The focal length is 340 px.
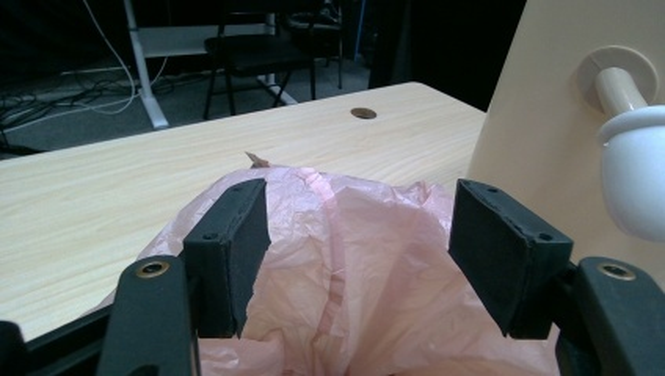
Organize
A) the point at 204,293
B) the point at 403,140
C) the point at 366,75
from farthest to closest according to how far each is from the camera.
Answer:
the point at 366,75
the point at 403,140
the point at 204,293

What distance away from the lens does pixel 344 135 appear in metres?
0.561

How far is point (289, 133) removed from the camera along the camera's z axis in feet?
1.784

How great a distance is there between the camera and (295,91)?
2243 millimetres

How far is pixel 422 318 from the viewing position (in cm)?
16.1

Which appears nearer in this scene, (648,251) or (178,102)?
(648,251)

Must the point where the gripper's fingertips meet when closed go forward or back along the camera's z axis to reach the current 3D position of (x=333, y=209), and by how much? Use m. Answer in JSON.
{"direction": "forward", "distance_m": 0.033}

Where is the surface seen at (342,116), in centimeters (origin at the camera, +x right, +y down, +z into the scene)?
(1.9, -13.1, 61.8)

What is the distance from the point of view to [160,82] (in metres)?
2.114

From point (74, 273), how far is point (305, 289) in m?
0.265

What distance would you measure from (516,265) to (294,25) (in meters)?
2.252

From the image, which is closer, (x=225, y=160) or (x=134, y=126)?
(x=225, y=160)

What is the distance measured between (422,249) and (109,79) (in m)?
2.364

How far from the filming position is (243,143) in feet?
1.667

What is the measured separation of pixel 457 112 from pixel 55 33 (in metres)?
2.058

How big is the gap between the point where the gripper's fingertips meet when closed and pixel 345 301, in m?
0.064

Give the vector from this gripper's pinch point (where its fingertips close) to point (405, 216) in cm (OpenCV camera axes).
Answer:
(2.2, 0.5, 3.5)

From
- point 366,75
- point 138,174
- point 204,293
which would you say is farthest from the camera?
point 366,75

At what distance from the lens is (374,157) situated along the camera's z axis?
0.517 meters

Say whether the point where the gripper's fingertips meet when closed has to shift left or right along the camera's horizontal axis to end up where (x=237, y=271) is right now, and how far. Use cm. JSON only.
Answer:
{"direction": "left", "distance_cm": 3.1}

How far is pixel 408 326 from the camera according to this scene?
0.543ft

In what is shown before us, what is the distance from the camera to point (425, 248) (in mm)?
149

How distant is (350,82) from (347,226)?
248.3 cm

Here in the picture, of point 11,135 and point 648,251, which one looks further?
point 11,135

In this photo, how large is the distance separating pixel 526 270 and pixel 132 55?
7.712ft

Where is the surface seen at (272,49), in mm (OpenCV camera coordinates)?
(-282, -654, 1591)

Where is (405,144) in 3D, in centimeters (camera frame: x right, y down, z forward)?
(12.0, -7.2, 55.9)
